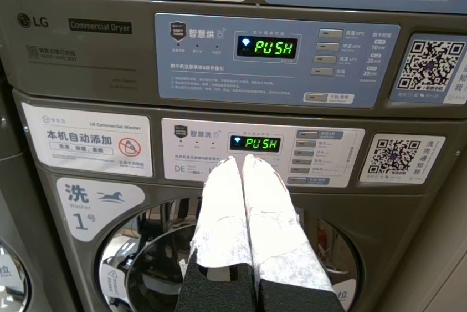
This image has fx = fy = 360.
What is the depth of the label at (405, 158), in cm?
55.3
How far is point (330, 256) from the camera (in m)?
0.68
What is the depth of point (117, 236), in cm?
66.1
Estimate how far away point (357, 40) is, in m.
0.42
